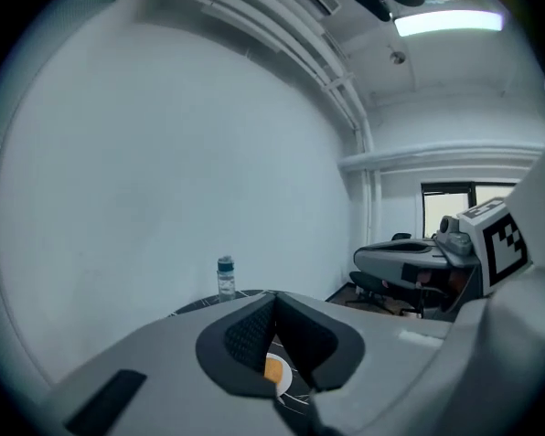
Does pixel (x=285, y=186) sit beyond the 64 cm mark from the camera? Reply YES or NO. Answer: YES
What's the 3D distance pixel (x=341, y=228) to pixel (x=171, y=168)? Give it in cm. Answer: 203.3 cm
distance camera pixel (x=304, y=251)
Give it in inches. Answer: 50.1 in
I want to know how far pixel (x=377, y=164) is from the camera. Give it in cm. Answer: 156.6 cm
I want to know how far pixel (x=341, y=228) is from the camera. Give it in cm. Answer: 188.6 cm
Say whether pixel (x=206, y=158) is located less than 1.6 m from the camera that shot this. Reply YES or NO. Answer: YES
